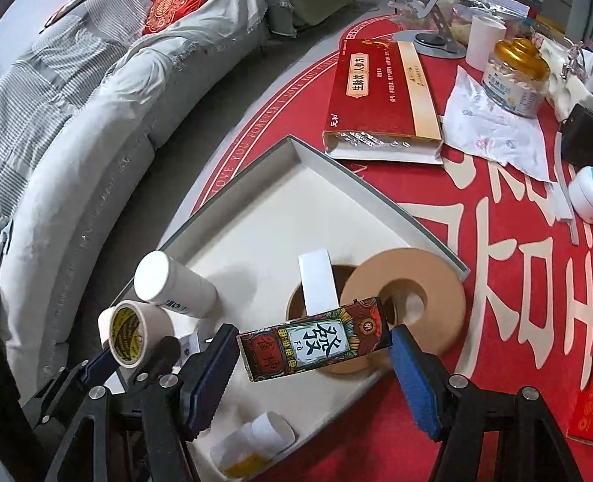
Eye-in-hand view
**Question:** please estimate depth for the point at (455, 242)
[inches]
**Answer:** Roughly 7.9 inches

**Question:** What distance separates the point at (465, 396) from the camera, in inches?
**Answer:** Roughly 2.2 inches

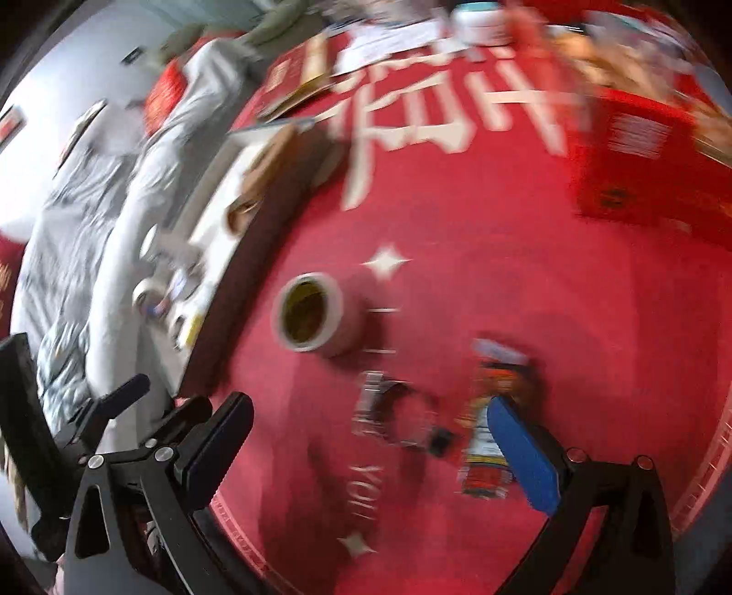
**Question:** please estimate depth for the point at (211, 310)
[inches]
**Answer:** Roughly 7.8 inches

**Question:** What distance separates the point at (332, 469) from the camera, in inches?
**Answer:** Roughly 5.8 inches

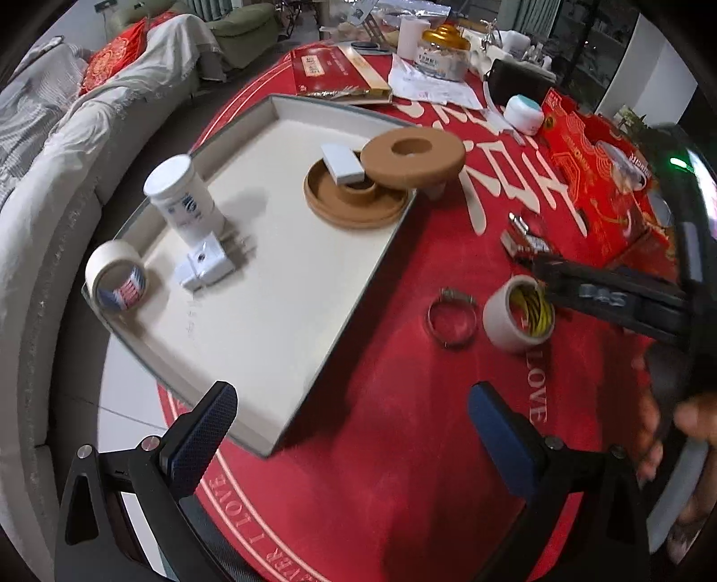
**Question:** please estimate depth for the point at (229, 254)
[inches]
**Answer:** Roughly 7.5 inches

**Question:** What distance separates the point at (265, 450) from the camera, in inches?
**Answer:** Roughly 4.7 inches

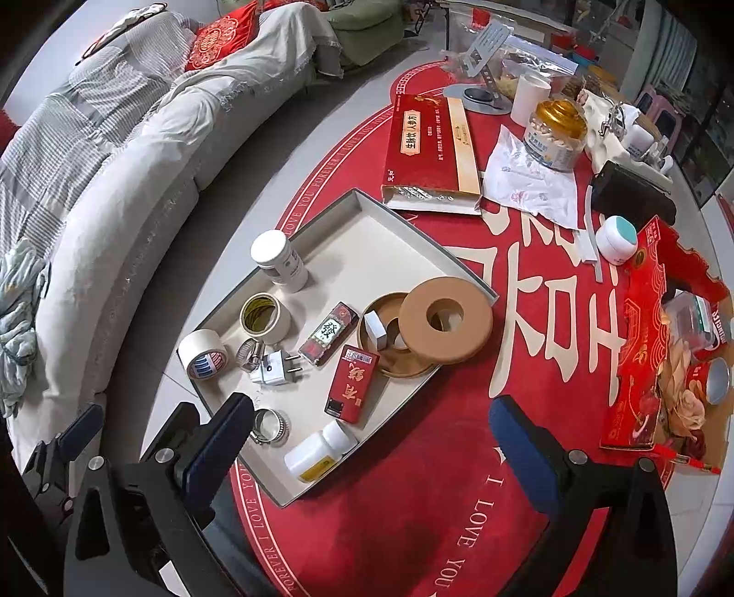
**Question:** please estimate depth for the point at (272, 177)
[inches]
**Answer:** Roughly 38.0 inches

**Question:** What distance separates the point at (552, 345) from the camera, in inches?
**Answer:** Roughly 10.1 inches

